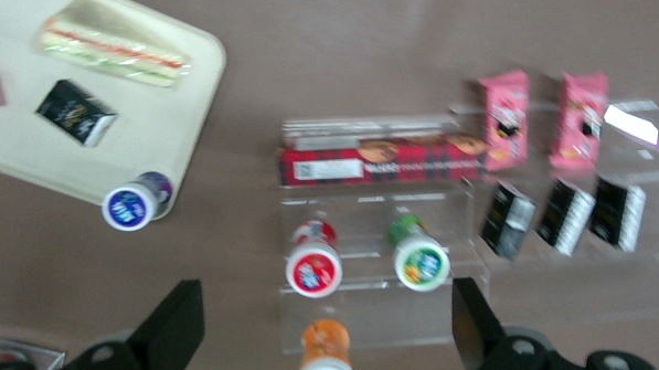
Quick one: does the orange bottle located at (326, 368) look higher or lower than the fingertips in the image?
lower

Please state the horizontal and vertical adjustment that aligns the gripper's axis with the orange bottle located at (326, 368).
left 21 mm, then down 188 mm

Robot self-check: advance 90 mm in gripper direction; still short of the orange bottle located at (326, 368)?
yes

